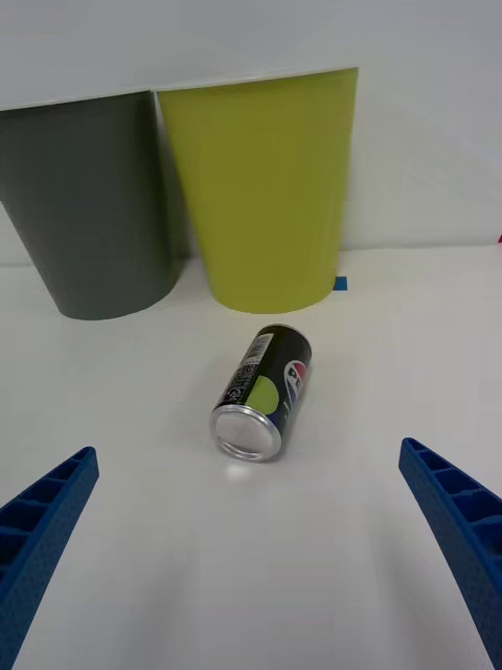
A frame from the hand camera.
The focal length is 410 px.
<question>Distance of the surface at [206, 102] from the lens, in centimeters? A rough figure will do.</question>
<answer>34 centimeters</answer>
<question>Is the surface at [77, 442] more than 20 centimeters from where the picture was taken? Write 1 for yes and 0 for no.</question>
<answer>1</answer>
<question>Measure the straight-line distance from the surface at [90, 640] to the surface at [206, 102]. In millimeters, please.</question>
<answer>376 millimeters</answer>
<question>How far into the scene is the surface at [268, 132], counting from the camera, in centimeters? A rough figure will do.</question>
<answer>35 centimeters</answer>
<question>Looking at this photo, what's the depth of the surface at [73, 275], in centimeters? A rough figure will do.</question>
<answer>46 centimeters</answer>
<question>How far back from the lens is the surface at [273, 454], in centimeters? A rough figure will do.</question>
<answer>28 centimeters</answer>
